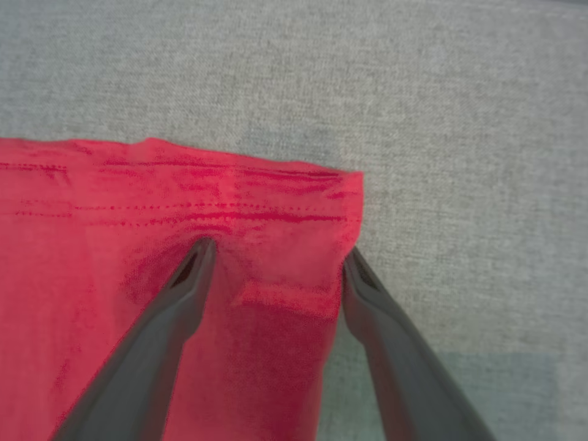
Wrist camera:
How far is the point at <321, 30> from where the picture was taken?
~0.118 m.
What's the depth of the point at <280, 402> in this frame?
~0.104 m.
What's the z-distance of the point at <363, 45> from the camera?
~0.117 m.
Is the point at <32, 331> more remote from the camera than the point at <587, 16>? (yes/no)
No.
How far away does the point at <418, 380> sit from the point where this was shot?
~0.063 m.
